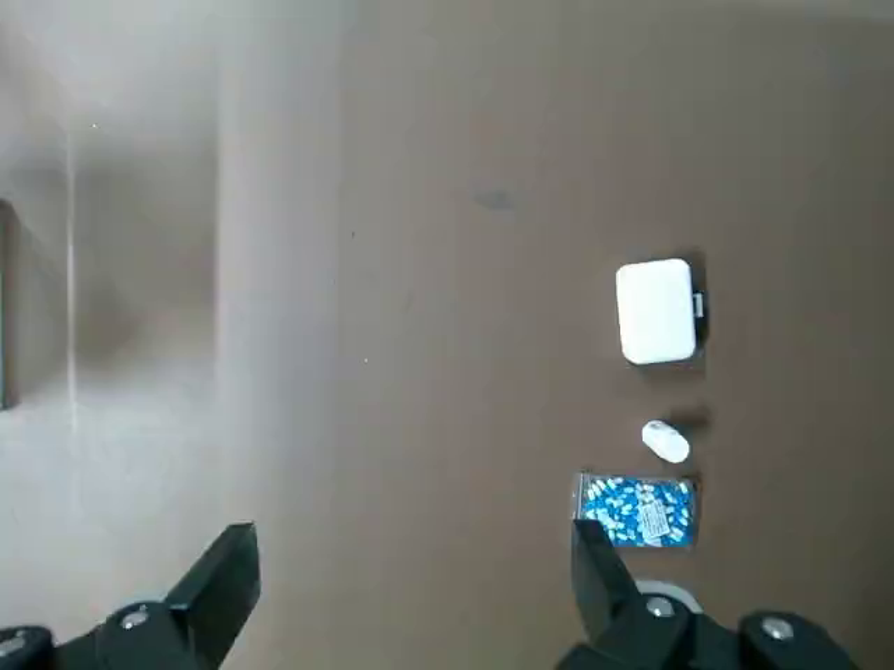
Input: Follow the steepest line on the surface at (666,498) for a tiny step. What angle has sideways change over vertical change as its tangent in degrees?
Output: 84
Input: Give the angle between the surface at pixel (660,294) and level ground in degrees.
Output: 8
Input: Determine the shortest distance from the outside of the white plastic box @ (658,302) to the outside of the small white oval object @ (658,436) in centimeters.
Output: 7
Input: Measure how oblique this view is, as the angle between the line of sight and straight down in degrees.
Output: 6
